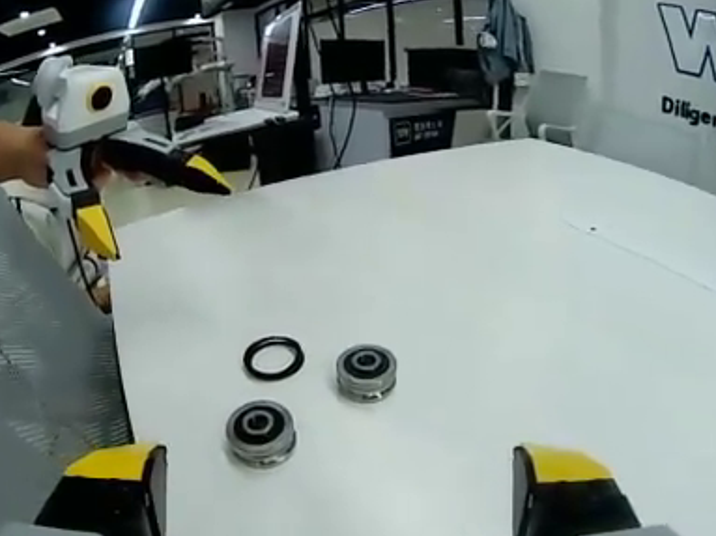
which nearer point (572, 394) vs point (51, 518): Point (51, 518)
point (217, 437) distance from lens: 229 millimeters
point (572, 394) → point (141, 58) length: 3634 millimeters
